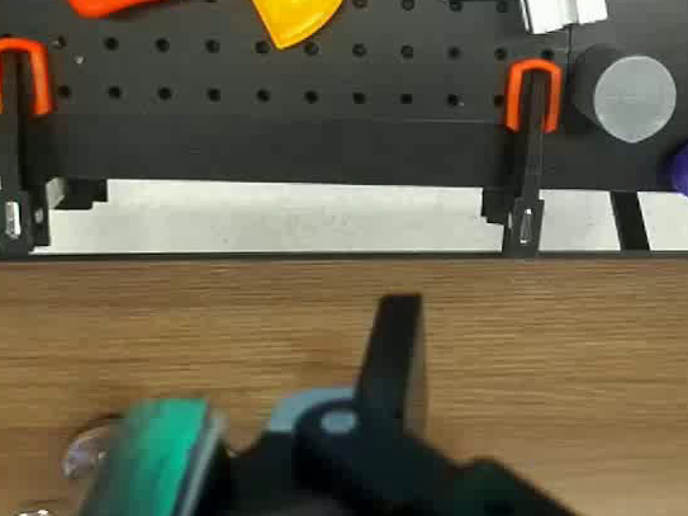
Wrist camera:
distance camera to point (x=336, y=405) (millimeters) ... 120
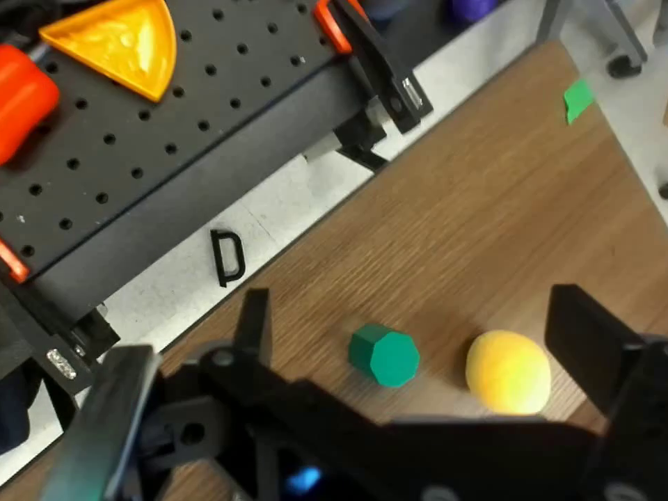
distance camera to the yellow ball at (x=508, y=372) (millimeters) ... 370
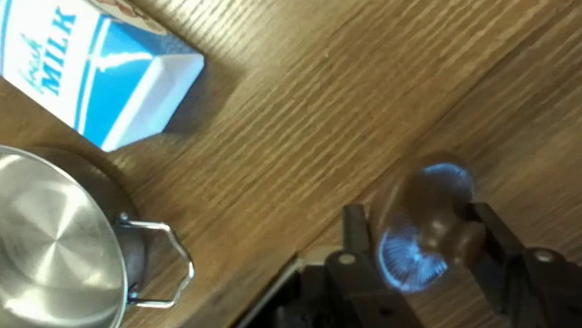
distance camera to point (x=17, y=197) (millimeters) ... 228
